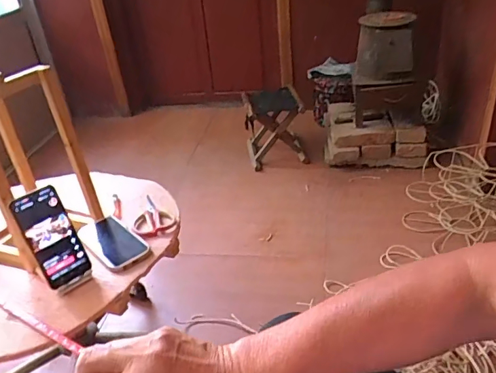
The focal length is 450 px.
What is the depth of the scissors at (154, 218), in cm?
95.5
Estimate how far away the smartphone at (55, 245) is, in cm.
75.7
